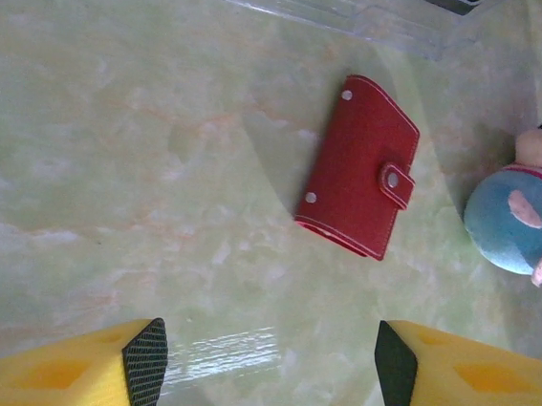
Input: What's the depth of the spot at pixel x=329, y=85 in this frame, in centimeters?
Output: About 24.9 centimeters.
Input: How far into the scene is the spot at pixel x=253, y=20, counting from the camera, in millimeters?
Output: About 219 millimeters.
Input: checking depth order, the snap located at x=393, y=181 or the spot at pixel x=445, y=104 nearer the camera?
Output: The snap located at x=393, y=181.
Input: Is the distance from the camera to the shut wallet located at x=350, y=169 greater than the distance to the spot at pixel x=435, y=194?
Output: No.
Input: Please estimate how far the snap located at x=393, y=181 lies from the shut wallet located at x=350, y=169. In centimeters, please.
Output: About 3.7 centimeters.
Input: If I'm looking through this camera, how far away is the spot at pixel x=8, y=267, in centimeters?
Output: About 16.0 centimeters.
